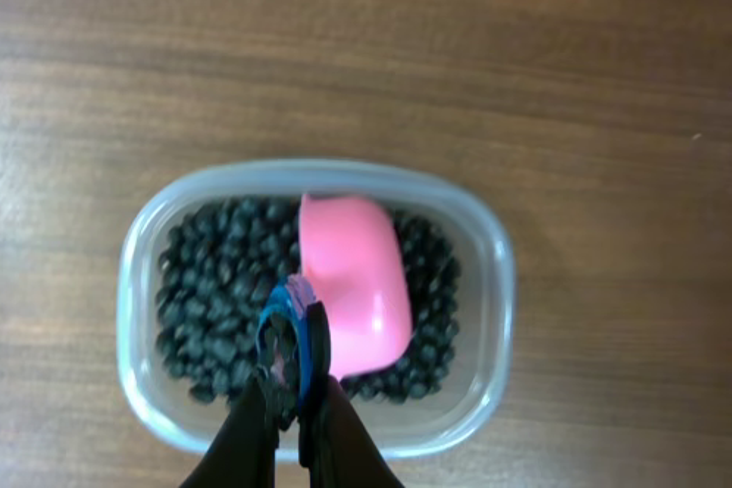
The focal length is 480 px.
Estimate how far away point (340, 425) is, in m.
0.069
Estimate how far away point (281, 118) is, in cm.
25.8
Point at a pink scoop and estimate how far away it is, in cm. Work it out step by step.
Position in the image: (352, 262)
Edge pixels: (338, 197), (372, 370)
Apparent size = sqrt((372 - 338)**2 + (370 - 197)**2) = 176 px
True size ~ 7.3 cm
Distance from the camera = focal length * true size / apparent size = 480 * 7.3 / 176 = 19.9 cm
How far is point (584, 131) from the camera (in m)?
0.268
